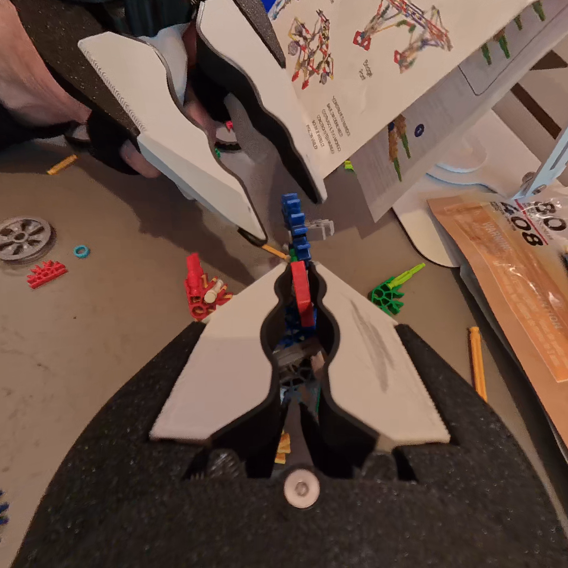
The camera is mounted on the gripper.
How far from the camera would you say the grey wheel near (x=20, y=239) is? No need to be exact. 23cm
Is the long yellow rod near (x=476, y=361) further away from the camera than the blue gear near (x=294, y=224)? yes
Which one is more in the foreground, the bagged booklet near (x=526, y=307) or the spot at (x=536, y=66)? the bagged booklet near (x=526, y=307)
Straight-line distance, the long yellow rod near (x=476, y=361) to the blue gear near (x=294, y=224)? No need to be exact. 15cm
Measure the grey wheel near (x=20, y=239) to the green connector near (x=387, y=291), straight line. No need to be exact. 26cm
